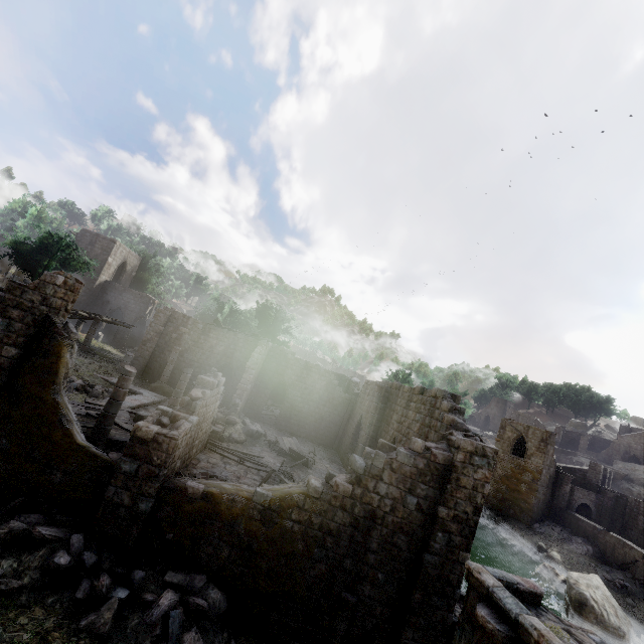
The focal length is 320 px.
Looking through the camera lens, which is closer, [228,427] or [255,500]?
[255,500]

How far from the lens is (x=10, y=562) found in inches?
304

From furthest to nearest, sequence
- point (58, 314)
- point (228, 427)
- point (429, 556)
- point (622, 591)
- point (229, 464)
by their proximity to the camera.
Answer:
1. point (622, 591)
2. point (228, 427)
3. point (229, 464)
4. point (58, 314)
5. point (429, 556)

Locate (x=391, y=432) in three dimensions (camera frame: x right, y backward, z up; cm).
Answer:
(377, -1734, -593)

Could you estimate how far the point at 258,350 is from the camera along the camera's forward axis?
85.7ft

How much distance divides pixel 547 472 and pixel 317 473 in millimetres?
35133

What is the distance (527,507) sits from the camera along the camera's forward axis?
1507 inches

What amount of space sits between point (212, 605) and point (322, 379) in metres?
21.6

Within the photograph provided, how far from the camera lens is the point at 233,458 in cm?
1689

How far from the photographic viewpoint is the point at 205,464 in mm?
15141

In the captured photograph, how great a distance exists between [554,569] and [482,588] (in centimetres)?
3324

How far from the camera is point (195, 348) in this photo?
29.7 metres

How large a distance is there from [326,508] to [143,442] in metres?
5.98

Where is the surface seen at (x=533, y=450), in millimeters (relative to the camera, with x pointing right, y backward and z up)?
(26354, -40062, -15962)

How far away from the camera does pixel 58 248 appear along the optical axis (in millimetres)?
28469

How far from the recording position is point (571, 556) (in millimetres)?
32156

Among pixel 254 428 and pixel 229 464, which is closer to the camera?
pixel 229 464

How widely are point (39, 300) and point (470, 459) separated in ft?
47.8

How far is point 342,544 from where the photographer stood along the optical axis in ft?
33.1

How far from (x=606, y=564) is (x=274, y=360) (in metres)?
38.2

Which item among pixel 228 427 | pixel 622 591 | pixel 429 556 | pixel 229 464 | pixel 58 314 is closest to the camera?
pixel 429 556

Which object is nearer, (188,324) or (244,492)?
(244,492)

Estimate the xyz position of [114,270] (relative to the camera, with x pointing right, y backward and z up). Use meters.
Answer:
(-24.14, -37.41, 6.02)
